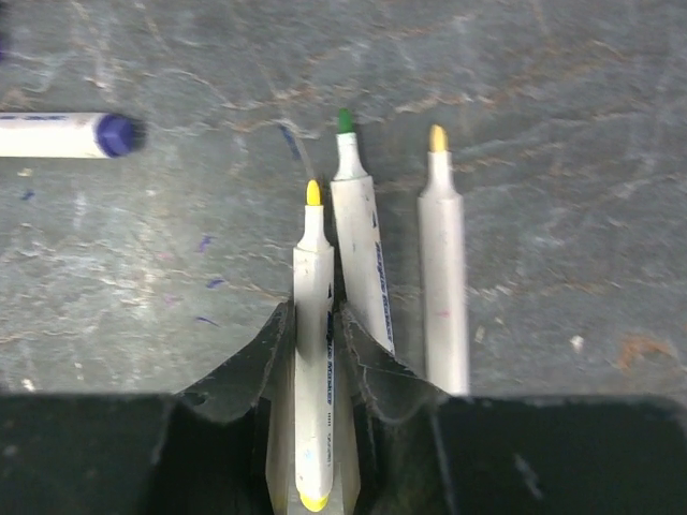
In the actual world, pixel (680,256) is how far from the yellow-tipped pen located at (313,268)? Answer in cm. Use a full sentence.
The Euclidean distance from pixel (680,256) to the yellow-tipped pen located at (313,268) measures 12 centimetres.

Where in the image do you see an ochre-tipped pen, and how far from the camera (in cm)?
(443,280), 14 centimetres

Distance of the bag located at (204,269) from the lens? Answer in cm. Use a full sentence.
I don't see the bag anywhere in the frame.

